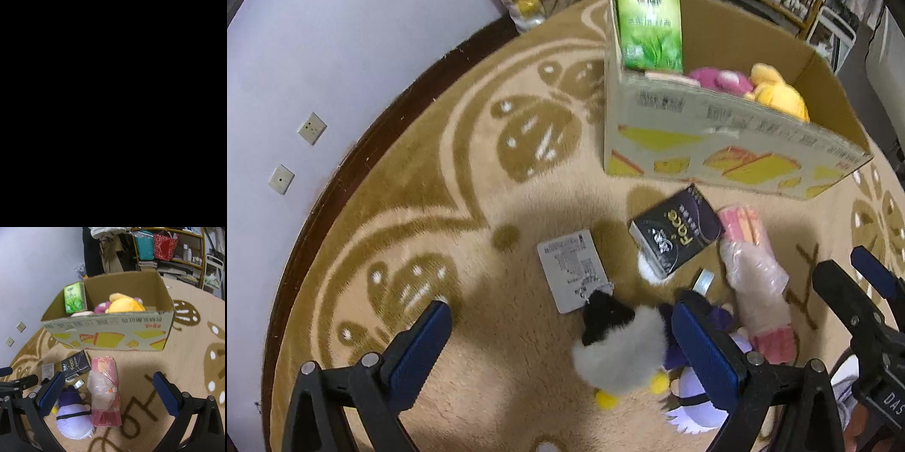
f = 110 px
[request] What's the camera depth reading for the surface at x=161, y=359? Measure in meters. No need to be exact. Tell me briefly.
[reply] The surface at x=161, y=359 appears at a camera distance of 0.20m.
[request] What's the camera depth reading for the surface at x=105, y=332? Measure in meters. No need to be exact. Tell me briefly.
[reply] The surface at x=105, y=332 appears at a camera distance of 0.18m.
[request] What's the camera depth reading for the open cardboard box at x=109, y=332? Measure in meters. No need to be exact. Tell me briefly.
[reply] The open cardboard box at x=109, y=332 appears at a camera distance of 0.18m.
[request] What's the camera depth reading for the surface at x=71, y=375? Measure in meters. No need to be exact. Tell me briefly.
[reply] The surface at x=71, y=375 appears at a camera distance of 0.20m.
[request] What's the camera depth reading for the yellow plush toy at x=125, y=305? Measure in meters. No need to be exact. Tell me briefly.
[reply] The yellow plush toy at x=125, y=305 appears at a camera distance of 0.19m.
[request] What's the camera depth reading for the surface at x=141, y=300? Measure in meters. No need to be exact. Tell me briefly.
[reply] The surface at x=141, y=300 appears at a camera distance of 0.22m.
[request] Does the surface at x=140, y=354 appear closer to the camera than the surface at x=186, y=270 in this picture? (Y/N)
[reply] Y.
